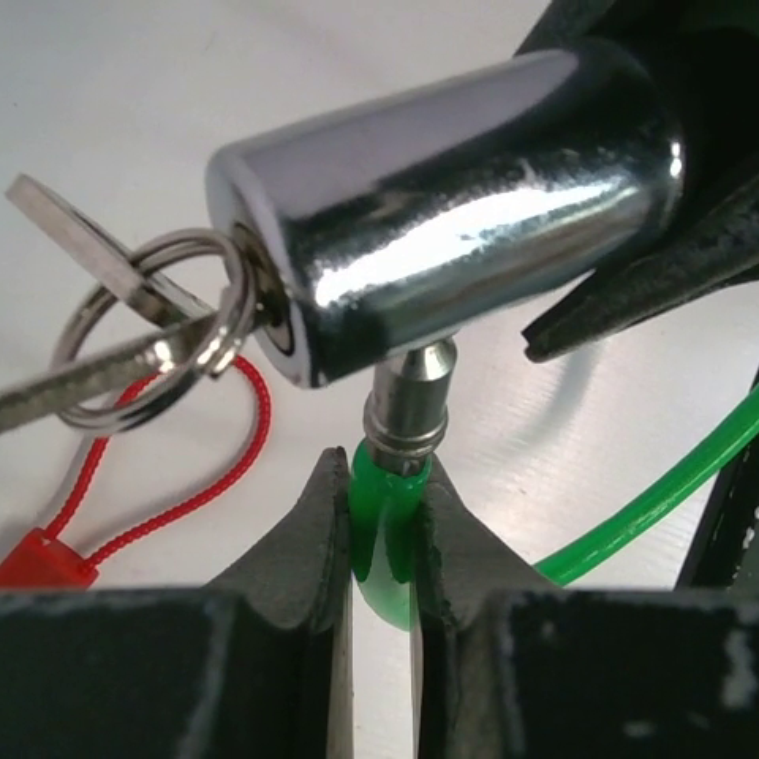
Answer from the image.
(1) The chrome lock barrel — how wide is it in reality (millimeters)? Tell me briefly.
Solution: Around 21 mm, I'd say.
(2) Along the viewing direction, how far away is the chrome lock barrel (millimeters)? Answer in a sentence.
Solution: I'd say 56 mm.
